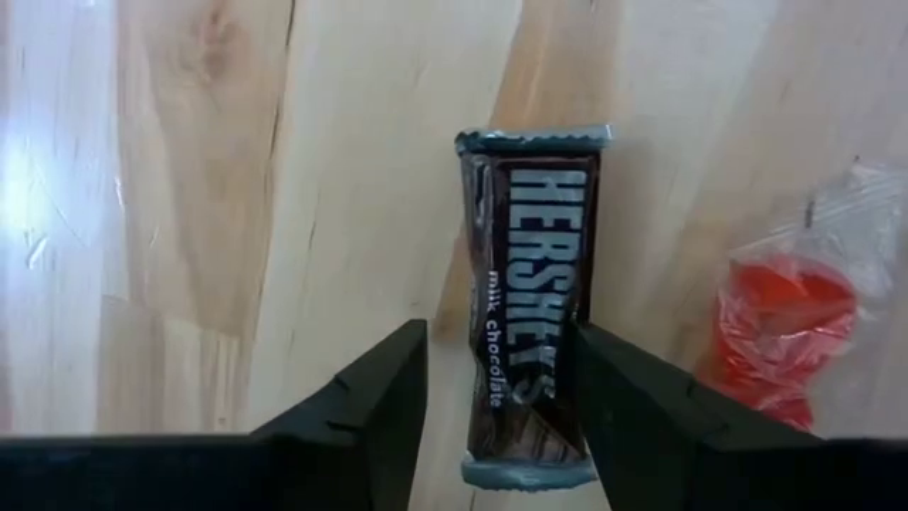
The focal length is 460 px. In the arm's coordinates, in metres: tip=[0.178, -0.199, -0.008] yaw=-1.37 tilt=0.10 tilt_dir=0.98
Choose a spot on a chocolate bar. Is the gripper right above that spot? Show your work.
Chocolate bar: pixel (529, 307)
Spot straight below the gripper: (500, 340)
Error right in the image: about 0.006 m
Error up in the image: about 0.013 m
Image right, in the arm's axes = (cos(yaw), sin(yaw)) = (cos(-1.37), sin(-1.37)) = (0.199, -0.980)
Image up, in the arm's axes = (-sin(yaw), cos(yaw)) = (0.980, 0.199)
Move = error right * image right + error up * image up = 0.006 * (0.199, -0.980) + 0.013 * (0.980, 0.199) = (0.014, -0.003) m
New position = tip + move = (0.178, -0.199) + (0.014, -0.003) = (0.192, -0.202) m
Length of the move = sqrt(0.014^2 + (-0.003)^2) = 0.014 m
Lined up (within 0.02 m)? 0.014 < 0.02, so yes
